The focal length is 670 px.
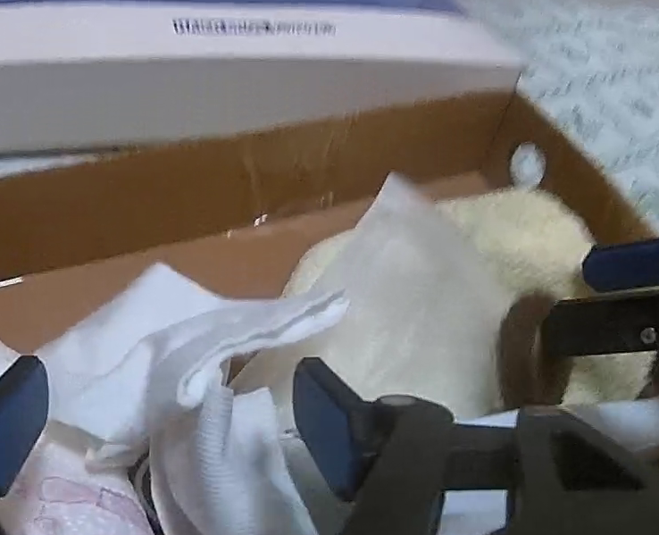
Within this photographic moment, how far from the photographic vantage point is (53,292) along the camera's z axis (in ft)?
0.88

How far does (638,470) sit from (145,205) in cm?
23.3

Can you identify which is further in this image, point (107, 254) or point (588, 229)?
point (588, 229)

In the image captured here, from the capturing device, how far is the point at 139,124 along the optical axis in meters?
0.33

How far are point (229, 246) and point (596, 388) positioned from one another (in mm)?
177

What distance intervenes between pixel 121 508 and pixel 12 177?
133mm

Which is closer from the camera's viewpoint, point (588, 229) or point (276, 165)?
point (276, 165)

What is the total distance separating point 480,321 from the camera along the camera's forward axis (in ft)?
0.79

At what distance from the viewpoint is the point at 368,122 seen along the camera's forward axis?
0.32 metres

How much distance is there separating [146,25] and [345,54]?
0.11 meters

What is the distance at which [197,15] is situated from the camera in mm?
348

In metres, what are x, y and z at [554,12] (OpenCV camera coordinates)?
(0.254, -0.261, 0.653)

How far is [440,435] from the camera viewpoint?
0.324 ft

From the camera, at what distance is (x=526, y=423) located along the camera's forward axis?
100 mm

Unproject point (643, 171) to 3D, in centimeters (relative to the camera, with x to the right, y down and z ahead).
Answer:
(24.7, -6.6, 47.3)

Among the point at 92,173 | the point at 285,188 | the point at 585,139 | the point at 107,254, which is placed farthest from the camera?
the point at 585,139

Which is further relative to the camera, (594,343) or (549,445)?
(594,343)

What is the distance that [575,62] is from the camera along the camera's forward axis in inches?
22.50

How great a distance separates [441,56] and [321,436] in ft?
1.01

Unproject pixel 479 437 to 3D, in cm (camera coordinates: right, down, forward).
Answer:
(2.4, 2.6, 10.1)

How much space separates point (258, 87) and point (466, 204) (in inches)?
4.94

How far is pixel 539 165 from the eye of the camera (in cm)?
36.9

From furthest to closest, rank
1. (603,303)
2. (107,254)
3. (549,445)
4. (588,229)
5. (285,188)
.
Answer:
(588,229) → (285,188) → (107,254) → (603,303) → (549,445)
